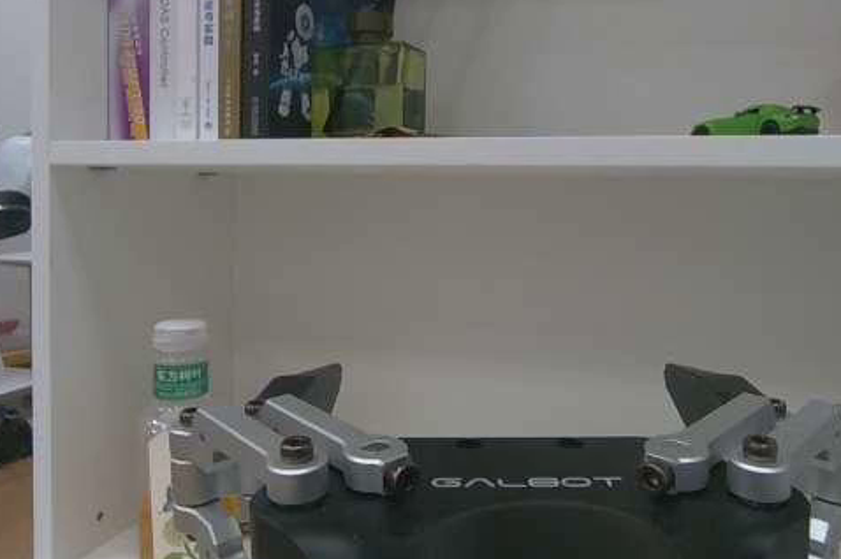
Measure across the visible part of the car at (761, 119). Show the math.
True span ≈ 7.5 cm
Opposite edges: (700, 121), (822, 118)
Apparent span = √((822 − 700)² + (121 − 118)²) = 122 px
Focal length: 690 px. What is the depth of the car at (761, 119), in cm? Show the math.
Distance from the camera = focal length × true span ÷ apparent span = 690 × 7.5 ÷ 122 = 42.4 cm
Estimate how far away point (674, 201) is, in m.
0.63
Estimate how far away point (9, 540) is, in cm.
199.6
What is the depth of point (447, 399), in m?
0.69
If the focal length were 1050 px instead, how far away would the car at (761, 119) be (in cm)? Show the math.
Distance from the camera = focal length × true span ÷ apparent span = 1050 × 7.5 ÷ 122 = 64.5 cm
